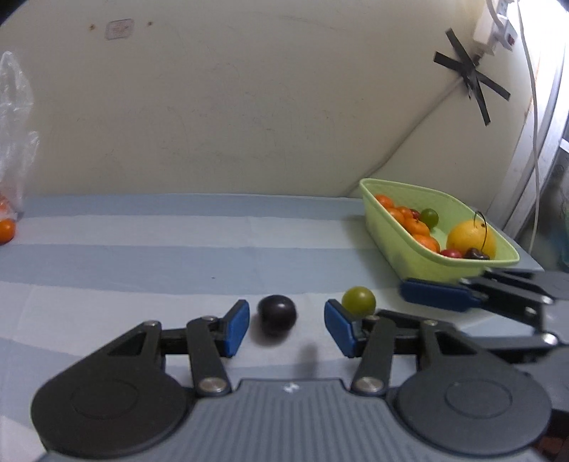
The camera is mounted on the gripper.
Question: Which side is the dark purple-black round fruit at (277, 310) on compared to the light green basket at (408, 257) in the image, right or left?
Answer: left

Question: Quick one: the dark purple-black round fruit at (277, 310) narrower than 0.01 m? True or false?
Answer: false

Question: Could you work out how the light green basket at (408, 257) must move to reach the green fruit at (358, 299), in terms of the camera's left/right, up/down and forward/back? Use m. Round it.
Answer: left by 0.05 m; down by 0.03 m; back by 0.03 m

